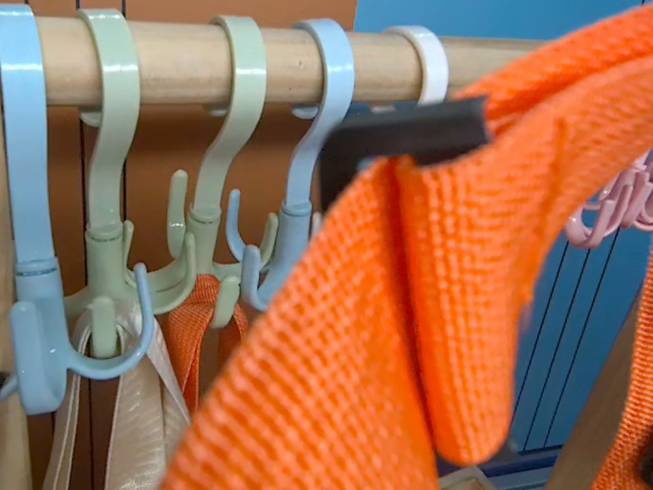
Give me the range from the camera to the spot at pixel (80, 85). 19.4cm, roughly.
Distance from camera to the spot at pixel (180, 318): does it exceed 20cm? yes
Which one is farther, camera-wise: the spot at pixel (61, 371) or the spot at pixel (620, 161)? That would be the spot at pixel (61, 371).
Which object, the spot at pixel (134, 320) or the spot at pixel (13, 319), has more distance to the camera? My answer is the spot at pixel (134, 320).
